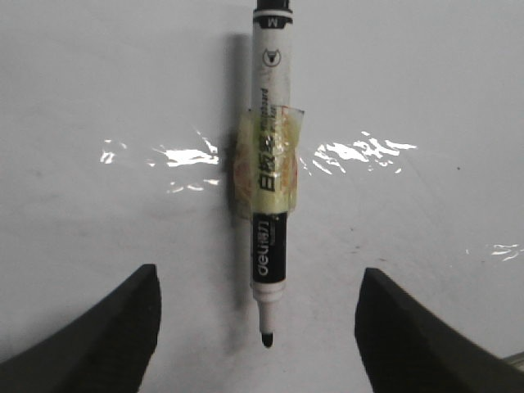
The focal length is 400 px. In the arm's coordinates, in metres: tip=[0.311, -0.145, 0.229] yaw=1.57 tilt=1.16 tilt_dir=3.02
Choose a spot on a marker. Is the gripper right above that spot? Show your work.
Marker: pixel (269, 181)
Spot straight below the gripper: (204, 387)
Gap right in the image: about 0.004 m
Gap up in the image: about 0.052 m
Image right, in the arm's axes = (cos(yaw), sin(yaw)) = (cos(1.57), sin(1.57)) = (0.001, 1.000)
Image up, in the arm's axes = (-sin(yaw), cos(yaw)) = (-1.000, 0.001)
Move = gap right * image right + gap up * image up = 0.004 * (0.001, 1.000) + 0.052 * (-1.000, 0.001) = (-0.052, 0.004) m
Goal = tip + move = (0.311, -0.145) + (-0.052, 0.004) = (0.259, -0.141) m
Distance to move = sqrt((-0.052)^2 + 0.004^2) = 0.052 m
Lined up (within 0.02 m)? 0.052 >= 0.02, so no
